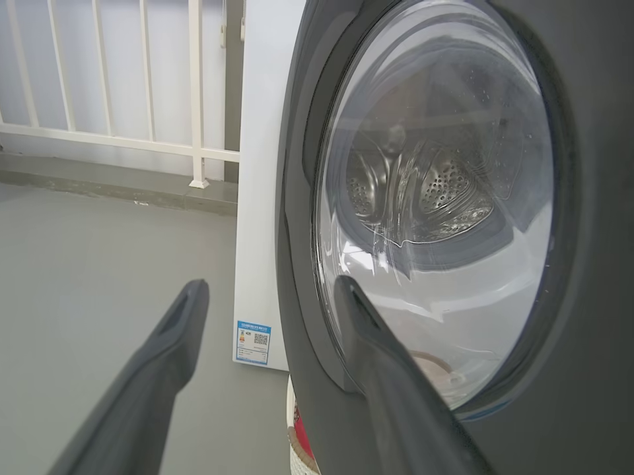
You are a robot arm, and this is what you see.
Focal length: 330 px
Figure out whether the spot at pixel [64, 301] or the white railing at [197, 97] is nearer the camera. The spot at pixel [64, 301].
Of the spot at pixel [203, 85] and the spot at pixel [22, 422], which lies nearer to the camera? It's the spot at pixel [22, 422].
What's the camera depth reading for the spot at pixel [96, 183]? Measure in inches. I'd estimate 48.6 inches.
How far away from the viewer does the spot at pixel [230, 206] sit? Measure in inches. About 48.3 inches from the camera.
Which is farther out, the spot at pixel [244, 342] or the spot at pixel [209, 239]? The farther one is the spot at pixel [209, 239].
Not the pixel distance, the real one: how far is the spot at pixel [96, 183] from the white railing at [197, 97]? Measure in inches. Roughly 22.0 inches.
